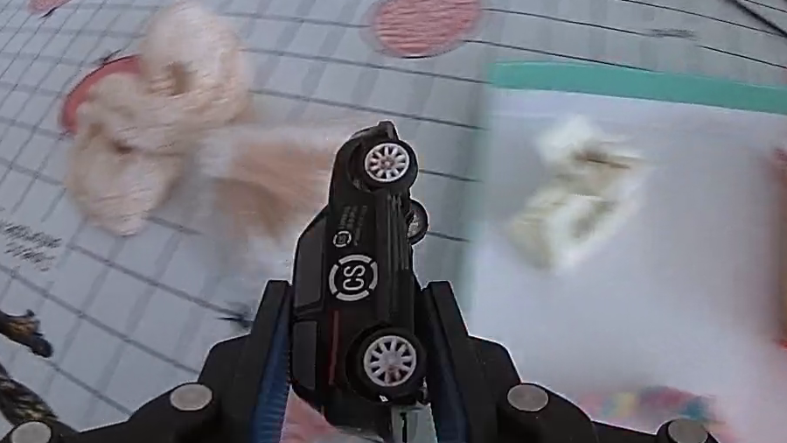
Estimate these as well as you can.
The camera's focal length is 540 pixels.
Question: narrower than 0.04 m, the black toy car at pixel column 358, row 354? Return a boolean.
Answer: true

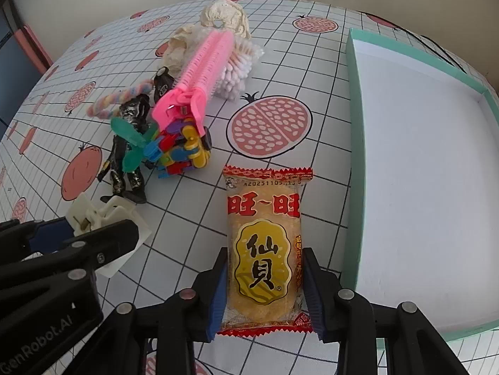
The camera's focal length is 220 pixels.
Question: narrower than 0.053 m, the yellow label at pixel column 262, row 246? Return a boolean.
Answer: true

